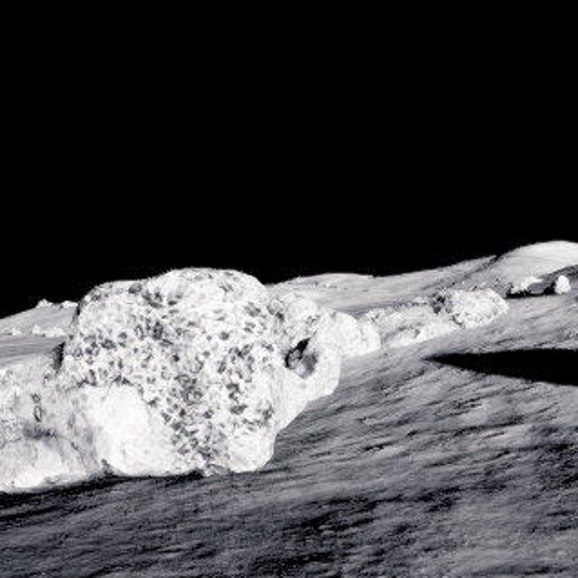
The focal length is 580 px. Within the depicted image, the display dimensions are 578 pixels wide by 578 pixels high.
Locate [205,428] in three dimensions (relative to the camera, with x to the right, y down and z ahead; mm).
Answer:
(-2808, 4753, 18831)

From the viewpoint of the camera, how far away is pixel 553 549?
1106cm

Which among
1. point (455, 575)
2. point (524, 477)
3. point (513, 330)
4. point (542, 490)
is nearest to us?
point (455, 575)

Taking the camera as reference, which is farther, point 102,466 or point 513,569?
point 102,466

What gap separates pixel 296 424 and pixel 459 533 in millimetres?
15065

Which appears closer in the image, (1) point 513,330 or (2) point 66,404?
(2) point 66,404

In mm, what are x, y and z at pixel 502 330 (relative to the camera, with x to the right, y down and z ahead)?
(12997, 3031, 38489)

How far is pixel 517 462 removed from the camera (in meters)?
17.2

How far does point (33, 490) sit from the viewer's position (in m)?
20.1

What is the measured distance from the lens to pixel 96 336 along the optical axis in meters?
19.1

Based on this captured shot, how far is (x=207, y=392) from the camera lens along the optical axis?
1868cm

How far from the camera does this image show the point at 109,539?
44.8 feet

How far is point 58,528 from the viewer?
15.2 m

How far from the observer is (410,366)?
112ft

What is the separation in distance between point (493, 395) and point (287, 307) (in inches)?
659

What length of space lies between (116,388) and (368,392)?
51.4ft

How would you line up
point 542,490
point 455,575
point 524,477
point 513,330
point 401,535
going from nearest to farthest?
point 455,575 → point 401,535 → point 542,490 → point 524,477 → point 513,330

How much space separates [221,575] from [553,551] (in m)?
6.28

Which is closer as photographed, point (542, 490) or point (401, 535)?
point (401, 535)

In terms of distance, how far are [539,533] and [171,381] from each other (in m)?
11.4

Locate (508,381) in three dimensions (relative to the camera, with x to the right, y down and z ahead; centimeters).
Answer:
(979, 449, 2777)

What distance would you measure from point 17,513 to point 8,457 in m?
2.83

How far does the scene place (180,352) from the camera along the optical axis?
18.8 meters
